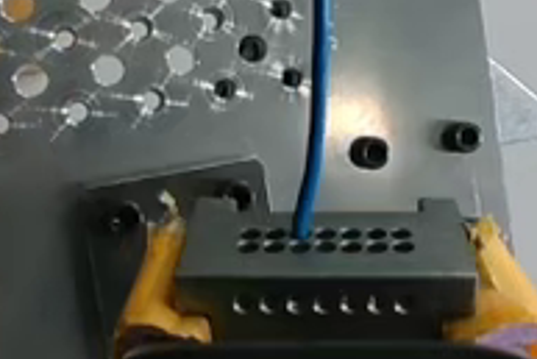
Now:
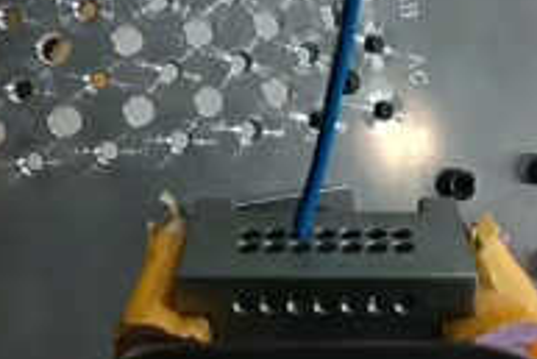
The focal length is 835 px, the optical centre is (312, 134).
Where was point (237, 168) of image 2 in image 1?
[139, 140]
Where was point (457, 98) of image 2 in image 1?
[369, 65]
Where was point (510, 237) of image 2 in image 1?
hidden
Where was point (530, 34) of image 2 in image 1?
out of view
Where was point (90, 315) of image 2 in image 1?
out of view
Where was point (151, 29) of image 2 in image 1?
out of view
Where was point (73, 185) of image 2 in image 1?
out of view
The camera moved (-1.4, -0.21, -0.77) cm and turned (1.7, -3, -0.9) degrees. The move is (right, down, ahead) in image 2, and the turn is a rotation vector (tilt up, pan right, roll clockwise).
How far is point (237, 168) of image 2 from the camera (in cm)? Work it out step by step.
Same point in image 1: (139, 140)
Lens distortion: small
Without the rotation = (139, 140) rotated by (-1.7, 3, 0.9) degrees = (184, 162)
Parallax in x = 184 - 237 = -53 px
Pixels from centre = 184 - 312 = -128 px
Depth = (focal length × move right - pixels from centre × move ahead) / parallax = (835 × (-1.4) - (-128) × (-0.77)) / (-53) = (-1169 - 98.56) / (-53) = -1267.56 / (-53) = 23.9 cm
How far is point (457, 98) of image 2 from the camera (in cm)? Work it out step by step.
Same point in image 1: (369, 65)
Lens distortion: small
Without the rotation = (369, 65) rotated by (-1.7, 3, 0.9) degrees = (414, 91)
Parallax in x = 414 - 457 = -43 px
Pixels from centre = 414 - 312 = 102 px
Depth = (focal length × move right - pixels from centre × move ahead) / parallax = (835 × (-1.4) - 102 × (-0.77)) / (-43) = (-1169 - (-78.54)) / (-43) = -1090.46 / (-43) = 25.4 cm
